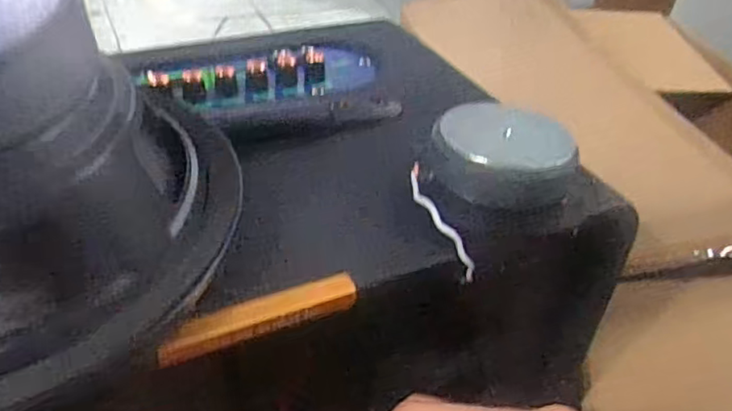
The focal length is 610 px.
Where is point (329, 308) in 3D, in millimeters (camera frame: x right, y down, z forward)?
(-15, 42, 254)

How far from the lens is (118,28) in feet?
5.242

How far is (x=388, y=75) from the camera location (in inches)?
16.35

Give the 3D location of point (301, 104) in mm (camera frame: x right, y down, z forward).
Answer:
(-37, -58, 349)

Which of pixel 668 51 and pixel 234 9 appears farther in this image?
pixel 234 9

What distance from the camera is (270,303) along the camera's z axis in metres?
0.248

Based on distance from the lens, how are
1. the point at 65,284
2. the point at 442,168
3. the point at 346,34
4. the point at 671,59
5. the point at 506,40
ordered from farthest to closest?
the point at 671,59, the point at 506,40, the point at 346,34, the point at 442,168, the point at 65,284

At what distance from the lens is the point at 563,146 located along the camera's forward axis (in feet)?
0.923

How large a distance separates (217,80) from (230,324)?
19.5 cm

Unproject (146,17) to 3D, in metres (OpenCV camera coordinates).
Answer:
(-0.591, -0.506, 1.651)

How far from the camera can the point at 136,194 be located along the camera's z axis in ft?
0.749

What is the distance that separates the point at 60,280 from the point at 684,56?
955 mm

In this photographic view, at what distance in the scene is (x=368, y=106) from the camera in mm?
363

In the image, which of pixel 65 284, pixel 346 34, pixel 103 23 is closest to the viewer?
pixel 65 284

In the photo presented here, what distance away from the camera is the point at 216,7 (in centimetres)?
170.6

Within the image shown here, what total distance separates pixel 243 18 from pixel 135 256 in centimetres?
155.3

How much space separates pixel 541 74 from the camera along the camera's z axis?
792mm

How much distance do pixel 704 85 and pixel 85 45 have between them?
0.901m

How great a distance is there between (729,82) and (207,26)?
4.109 feet

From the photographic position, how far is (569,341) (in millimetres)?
396

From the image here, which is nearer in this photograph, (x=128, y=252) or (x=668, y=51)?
(x=128, y=252)

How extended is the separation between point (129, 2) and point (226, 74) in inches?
58.99

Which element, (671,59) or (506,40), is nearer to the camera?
(506,40)
